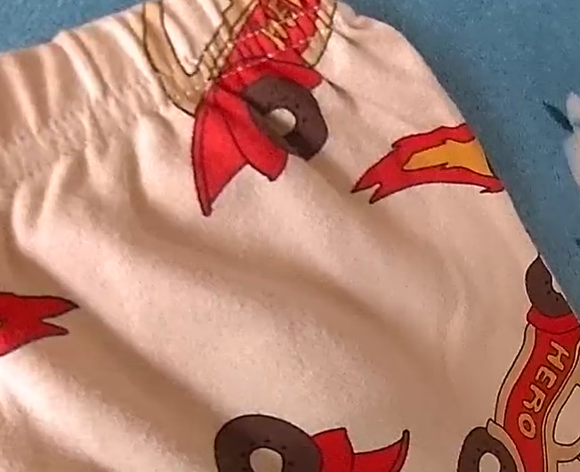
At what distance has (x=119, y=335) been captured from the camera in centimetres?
10.6

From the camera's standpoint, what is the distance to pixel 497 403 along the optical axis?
0.464 ft

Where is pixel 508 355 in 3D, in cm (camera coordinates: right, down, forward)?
(6.3, 3.4, 14.8)

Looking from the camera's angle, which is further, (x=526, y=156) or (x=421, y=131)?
(x=526, y=156)

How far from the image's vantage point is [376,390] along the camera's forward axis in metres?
0.122

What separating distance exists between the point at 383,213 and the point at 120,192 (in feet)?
0.211

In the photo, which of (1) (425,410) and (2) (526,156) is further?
(2) (526,156)

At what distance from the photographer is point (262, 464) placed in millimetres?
112

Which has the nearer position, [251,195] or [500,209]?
[251,195]

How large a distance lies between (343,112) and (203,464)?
0.087 metres

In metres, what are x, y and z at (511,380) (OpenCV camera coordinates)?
(0.065, 0.041, 0.146)

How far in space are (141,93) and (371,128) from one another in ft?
0.190

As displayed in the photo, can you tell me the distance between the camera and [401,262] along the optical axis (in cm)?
13.6

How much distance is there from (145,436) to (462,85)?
141 millimetres

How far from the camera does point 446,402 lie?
0.434 feet

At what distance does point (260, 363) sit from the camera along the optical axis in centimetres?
11.4

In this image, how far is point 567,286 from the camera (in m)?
0.175
